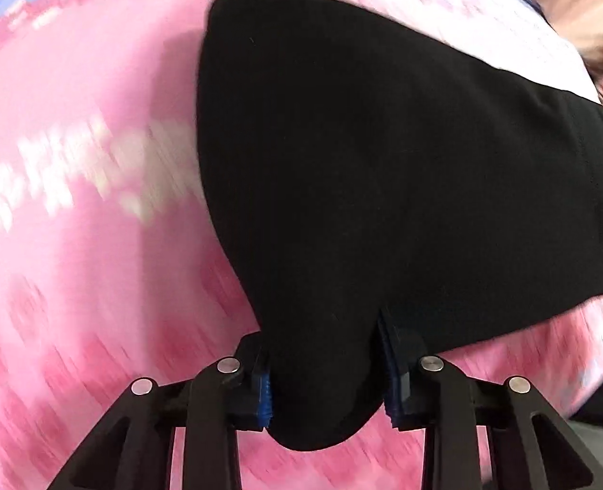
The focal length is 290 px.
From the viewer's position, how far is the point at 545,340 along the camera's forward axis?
17.7cm

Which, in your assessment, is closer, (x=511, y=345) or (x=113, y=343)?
(x=113, y=343)

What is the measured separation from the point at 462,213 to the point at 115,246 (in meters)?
0.187

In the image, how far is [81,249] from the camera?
13.3 centimetres

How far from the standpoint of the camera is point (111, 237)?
138mm

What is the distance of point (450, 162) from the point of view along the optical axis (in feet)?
0.456

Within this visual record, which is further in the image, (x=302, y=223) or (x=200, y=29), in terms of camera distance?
(x=200, y=29)

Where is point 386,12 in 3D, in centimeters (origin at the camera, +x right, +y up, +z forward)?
(7.6, 22.8, 21.3)

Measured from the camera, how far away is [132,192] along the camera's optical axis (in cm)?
14.5

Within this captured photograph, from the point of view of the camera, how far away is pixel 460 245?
0.136 meters

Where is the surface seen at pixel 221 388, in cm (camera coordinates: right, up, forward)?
(-2.3, -3.9, 7.1)

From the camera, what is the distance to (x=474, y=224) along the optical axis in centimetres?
13.8

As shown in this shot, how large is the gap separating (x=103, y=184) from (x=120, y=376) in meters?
0.106

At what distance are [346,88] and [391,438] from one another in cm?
19.4

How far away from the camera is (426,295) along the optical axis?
0.435ft

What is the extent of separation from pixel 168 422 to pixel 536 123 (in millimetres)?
272
